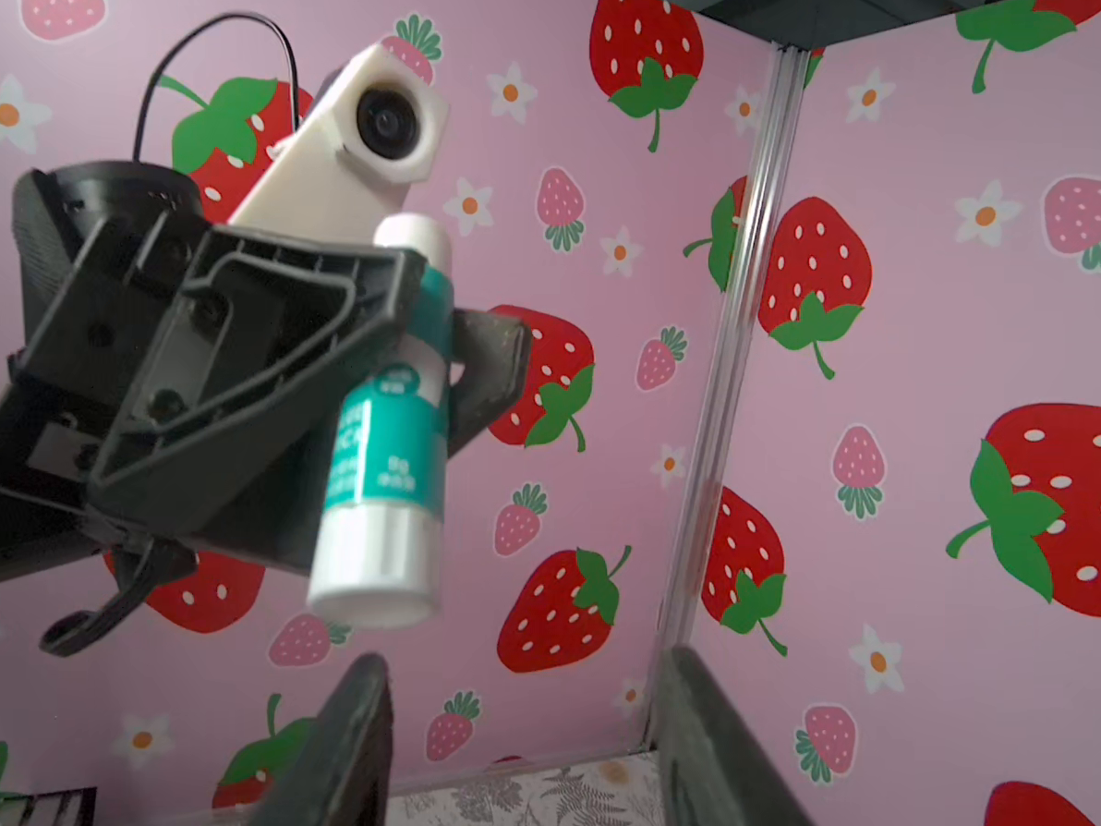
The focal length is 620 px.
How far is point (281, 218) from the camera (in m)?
0.177
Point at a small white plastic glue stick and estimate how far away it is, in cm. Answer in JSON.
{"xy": [374, 571], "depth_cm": 8.6}
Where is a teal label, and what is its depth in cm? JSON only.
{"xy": [393, 413], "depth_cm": 10.6}
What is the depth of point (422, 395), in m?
0.111
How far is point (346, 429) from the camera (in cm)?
10.6
